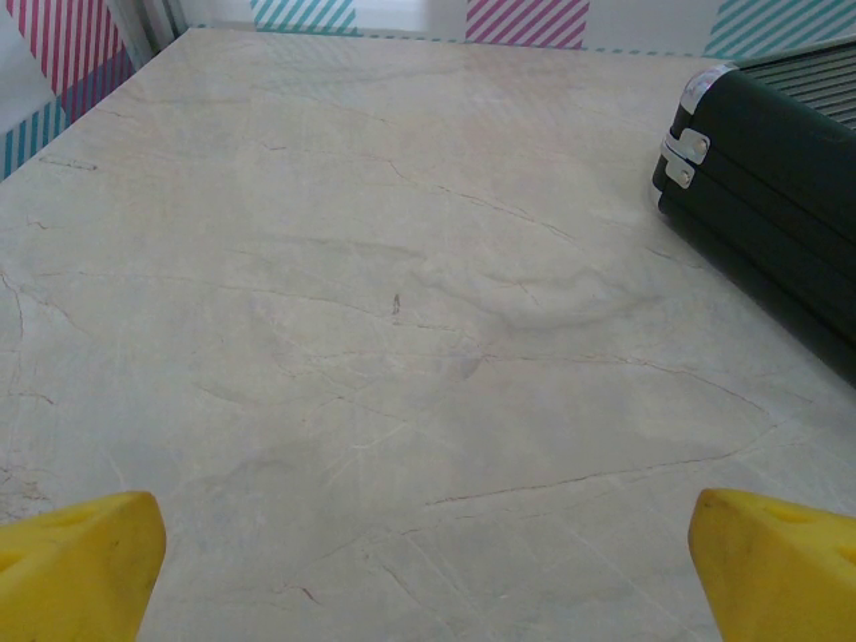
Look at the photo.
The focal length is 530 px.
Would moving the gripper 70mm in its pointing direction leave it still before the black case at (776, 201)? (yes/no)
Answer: Yes
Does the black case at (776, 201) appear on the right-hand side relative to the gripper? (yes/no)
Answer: Yes
